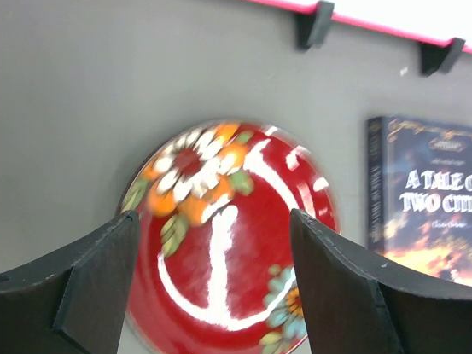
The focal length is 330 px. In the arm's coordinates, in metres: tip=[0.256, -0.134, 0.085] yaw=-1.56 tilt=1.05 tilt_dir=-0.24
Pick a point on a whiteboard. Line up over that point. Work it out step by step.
Whiteboard: pixel (416, 4)
Going straight down, the gripper lands at: (174, 218)
Offset right in the image: about 0.180 m
Offset up in the image: about 0.166 m
Image right, in the arm's axes = (cos(yaw), sin(yaw)) = (cos(-1.56), sin(-1.56)) = (0.011, -1.000)
Image up, in the arm's axes = (-sin(yaw), cos(yaw)) = (1.000, 0.011)
Move = offset right * image right + offset up * image up = 0.180 * (0.011, -1.000) + 0.166 * (1.000, 0.011) = (0.168, -0.178) m
Target = tip + move = (0.256, -0.134) + (0.168, -0.178) = (0.424, -0.312) m
Length of the move = sqrt(0.168^2 + (-0.178)^2) = 0.245 m
Lined up to begin with (within 0.02 m)? 0.245 >= 0.02, so no
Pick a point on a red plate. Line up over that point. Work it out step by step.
Red plate: pixel (215, 304)
Going straight down, the gripper lands at: (174, 218)
Offset right in the image: about 0.028 m
Offset up in the image: about -0.054 m
Image right, in the arm's axes = (cos(yaw), sin(yaw)) = (cos(-1.56), sin(-1.56)) = (0.011, -1.000)
Image up, in the arm's axes = (-sin(yaw), cos(yaw)) = (1.000, 0.011)
Move = offset right * image right + offset up * image up = 0.028 * (0.011, -1.000) + (-0.054) * (1.000, 0.011) = (-0.054, -0.029) m
Target = tip + move = (0.256, -0.134) + (-0.054, -0.029) = (0.202, -0.163) m
Length of the move = sqrt((-0.054)^2 + (-0.029)^2) = 0.061 m
Lined up to begin with (within 0.02 m)? 0.061 >= 0.02, so no
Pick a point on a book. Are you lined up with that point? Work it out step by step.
Book: pixel (423, 161)
Going straight down, the gripper lands at: (174, 218)
Offset right in the image: about 0.210 m
Offset up in the image: about 0.048 m
Image right, in the arm's axes = (cos(yaw), sin(yaw)) = (cos(-1.56), sin(-1.56)) = (0.011, -1.000)
Image up, in the arm's axes = (-sin(yaw), cos(yaw)) = (1.000, 0.011)
Move = offset right * image right + offset up * image up = 0.210 * (0.011, -1.000) + 0.048 * (1.000, 0.011) = (0.050, -0.209) m
Target = tip + move = (0.256, -0.134) + (0.050, -0.209) = (0.306, -0.343) m
Length of the move = sqrt(0.050^2 + (-0.209)^2) = 0.215 m
Lined up (within 0.02 m)? 0.215 >= 0.02, so no
